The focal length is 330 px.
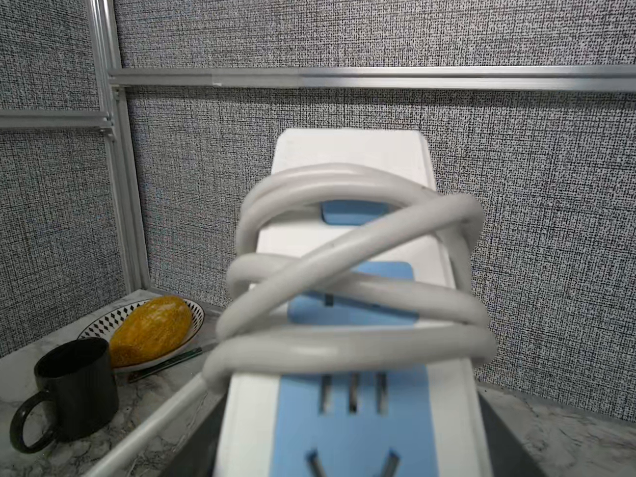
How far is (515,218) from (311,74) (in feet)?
1.300

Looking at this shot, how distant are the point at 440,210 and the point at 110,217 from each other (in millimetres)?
954

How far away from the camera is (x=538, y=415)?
1.636 ft

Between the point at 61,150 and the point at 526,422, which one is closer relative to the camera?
the point at 526,422

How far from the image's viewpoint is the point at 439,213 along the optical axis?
7.0cm

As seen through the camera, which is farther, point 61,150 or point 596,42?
point 61,150

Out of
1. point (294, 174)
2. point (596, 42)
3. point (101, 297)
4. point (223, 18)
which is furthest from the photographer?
point (101, 297)

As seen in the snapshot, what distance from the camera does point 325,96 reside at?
58.1 cm

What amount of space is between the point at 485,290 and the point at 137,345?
0.592m

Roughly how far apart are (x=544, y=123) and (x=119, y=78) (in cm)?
83.9

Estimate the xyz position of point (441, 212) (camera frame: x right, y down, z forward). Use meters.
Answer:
(0.028, -0.005, 0.070)

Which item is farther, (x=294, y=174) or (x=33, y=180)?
(x=33, y=180)

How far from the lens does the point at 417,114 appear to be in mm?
508

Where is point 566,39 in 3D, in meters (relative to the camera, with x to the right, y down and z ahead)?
(0.340, -0.254, 0.399)

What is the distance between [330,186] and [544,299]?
522 mm

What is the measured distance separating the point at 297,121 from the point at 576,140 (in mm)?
451

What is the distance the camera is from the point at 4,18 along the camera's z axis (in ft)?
2.082

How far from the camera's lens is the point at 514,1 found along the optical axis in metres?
0.416

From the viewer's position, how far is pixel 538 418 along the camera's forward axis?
0.492 metres

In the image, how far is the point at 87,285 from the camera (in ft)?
2.766

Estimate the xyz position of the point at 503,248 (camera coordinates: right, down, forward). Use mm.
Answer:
(287, 13, 480)

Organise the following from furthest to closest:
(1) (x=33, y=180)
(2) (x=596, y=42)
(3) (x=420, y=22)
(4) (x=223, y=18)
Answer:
(1) (x=33, y=180), (4) (x=223, y=18), (3) (x=420, y=22), (2) (x=596, y=42)

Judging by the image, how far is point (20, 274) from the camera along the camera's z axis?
2.394 feet
